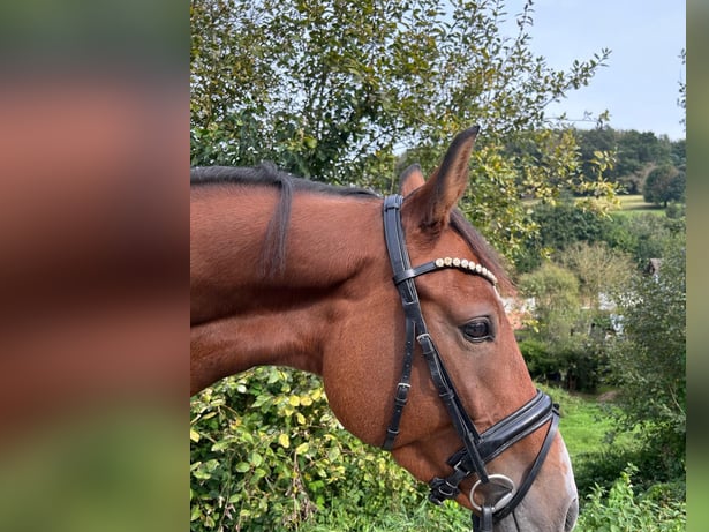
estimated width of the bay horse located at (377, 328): 53 cm
